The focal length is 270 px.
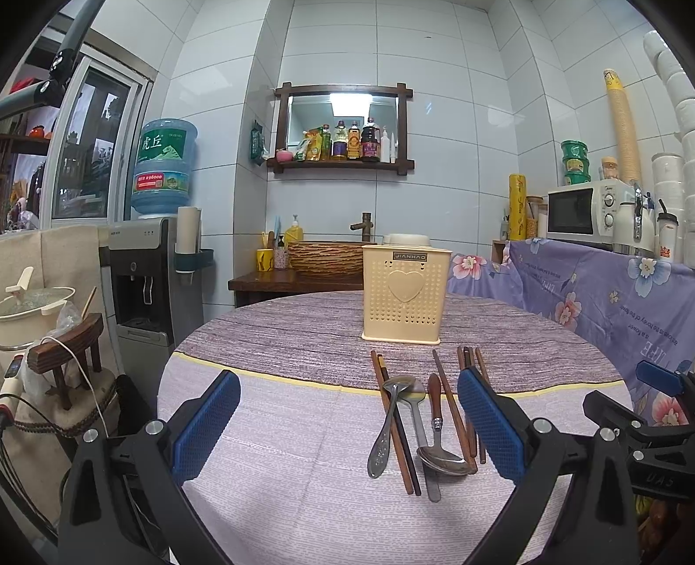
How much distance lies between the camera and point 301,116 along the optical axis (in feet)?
4.287

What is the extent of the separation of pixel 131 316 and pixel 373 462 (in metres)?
1.079

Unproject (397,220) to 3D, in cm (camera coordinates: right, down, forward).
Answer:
(26.2, -32.7, 138.2)

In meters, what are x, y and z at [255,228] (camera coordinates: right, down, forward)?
(-0.448, -0.263, 1.242)

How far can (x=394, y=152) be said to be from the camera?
126.6cm

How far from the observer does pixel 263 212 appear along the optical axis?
134.9cm

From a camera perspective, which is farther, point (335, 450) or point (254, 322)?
point (254, 322)

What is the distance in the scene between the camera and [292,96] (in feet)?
4.147

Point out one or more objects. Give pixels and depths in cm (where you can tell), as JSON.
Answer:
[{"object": "basket sink", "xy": [324, 257], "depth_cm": 99.0}, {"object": "cream perforated utensil holder", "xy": [405, 296], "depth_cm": 41.4}, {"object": "stool", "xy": [71, 343]}, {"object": "wooden-handled spoon", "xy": [435, 404], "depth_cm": 24.6}, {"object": "water dispenser", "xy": [146, 278]}, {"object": "table", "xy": [282, 437], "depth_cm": 20.4}]

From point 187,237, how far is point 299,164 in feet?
2.370

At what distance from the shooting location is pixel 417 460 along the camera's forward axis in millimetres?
177

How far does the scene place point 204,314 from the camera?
1073 millimetres

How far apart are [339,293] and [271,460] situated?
24.34 inches

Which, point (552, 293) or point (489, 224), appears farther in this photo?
point (489, 224)

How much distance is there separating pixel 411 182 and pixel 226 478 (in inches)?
56.84

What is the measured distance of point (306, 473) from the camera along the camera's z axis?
6.43 inches

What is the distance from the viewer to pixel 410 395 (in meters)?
0.271

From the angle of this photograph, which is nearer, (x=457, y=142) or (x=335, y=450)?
(x=335, y=450)
